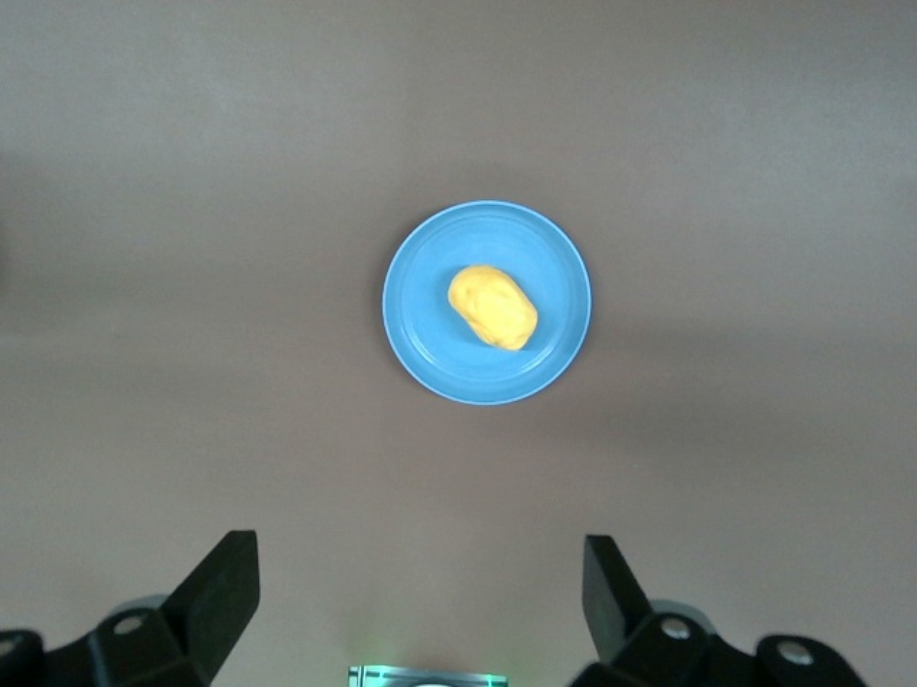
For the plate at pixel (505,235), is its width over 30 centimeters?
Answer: No.
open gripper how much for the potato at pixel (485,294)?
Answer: 5.7 centimeters.
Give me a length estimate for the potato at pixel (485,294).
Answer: 9.0 centimeters.
